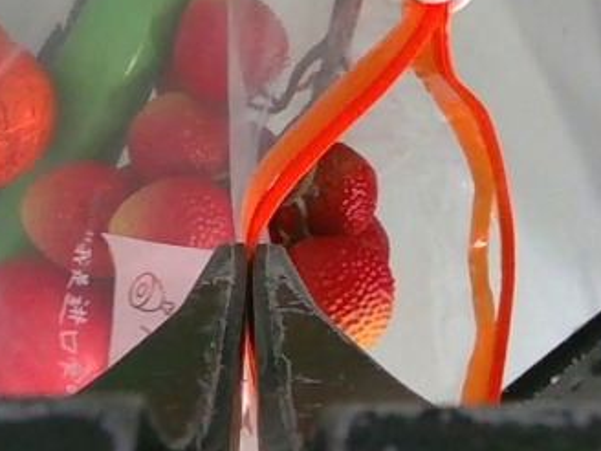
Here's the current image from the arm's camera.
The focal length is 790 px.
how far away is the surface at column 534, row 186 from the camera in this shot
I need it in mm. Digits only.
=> 503
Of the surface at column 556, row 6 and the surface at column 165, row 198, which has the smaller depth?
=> surface at column 165, row 198
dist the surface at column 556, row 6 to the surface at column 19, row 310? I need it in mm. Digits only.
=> 411
